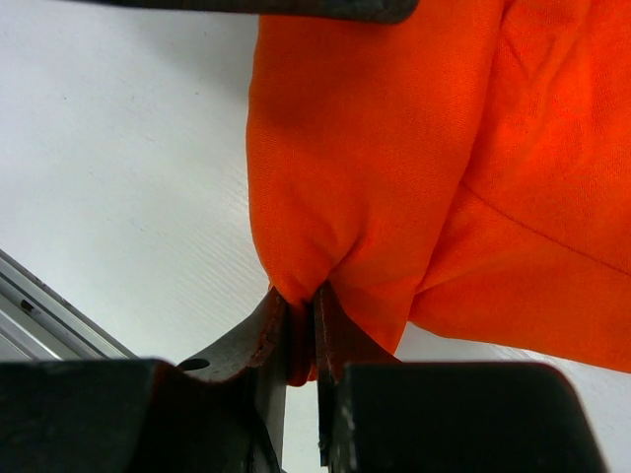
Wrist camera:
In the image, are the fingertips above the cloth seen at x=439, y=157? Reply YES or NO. NO
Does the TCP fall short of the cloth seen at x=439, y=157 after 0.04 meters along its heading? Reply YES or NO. NO
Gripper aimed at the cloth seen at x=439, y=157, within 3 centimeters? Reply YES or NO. NO
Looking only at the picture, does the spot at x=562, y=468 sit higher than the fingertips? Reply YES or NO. NO
